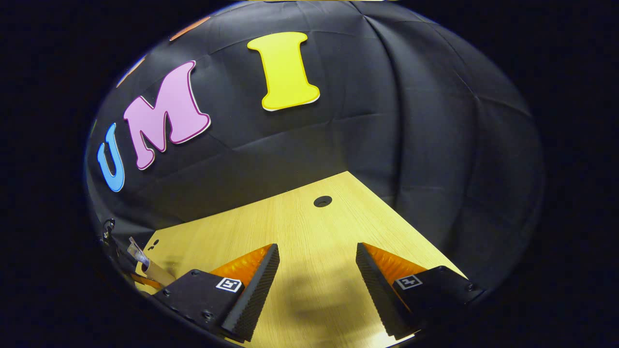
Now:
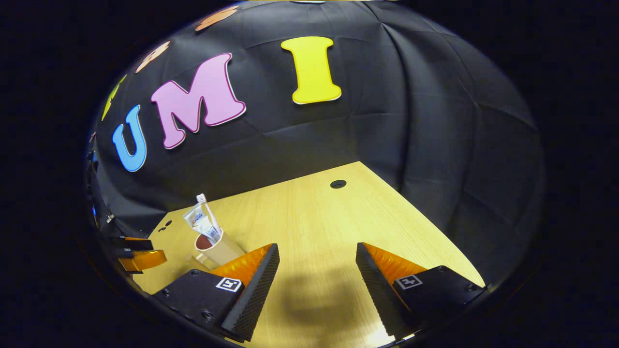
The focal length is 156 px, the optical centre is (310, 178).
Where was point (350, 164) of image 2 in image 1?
[337, 175]
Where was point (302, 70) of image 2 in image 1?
[272, 71]
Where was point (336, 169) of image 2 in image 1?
[321, 183]
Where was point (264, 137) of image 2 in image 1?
[235, 151]
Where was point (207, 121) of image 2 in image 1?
[172, 138]
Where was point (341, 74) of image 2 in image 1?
[318, 72]
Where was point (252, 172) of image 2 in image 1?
[228, 190]
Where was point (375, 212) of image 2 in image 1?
[365, 238]
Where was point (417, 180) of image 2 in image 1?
[414, 188]
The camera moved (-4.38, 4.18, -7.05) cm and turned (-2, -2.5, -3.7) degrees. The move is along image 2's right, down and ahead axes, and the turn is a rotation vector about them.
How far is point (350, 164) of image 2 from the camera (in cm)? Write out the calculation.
In image 1: (337, 175)
Lens distortion: small
Corrected for the turn = (337, 175) rotated by (2, 2.5, 3.7) degrees = (344, 171)
Disparity in y = 171 - 164 = 7 px, too small to triangulate
Depth ≈ 64.5 cm
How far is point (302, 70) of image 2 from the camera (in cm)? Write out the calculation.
In image 1: (272, 71)
Lens distortion: too large to triangulate
Depth ≈ 38.5 cm
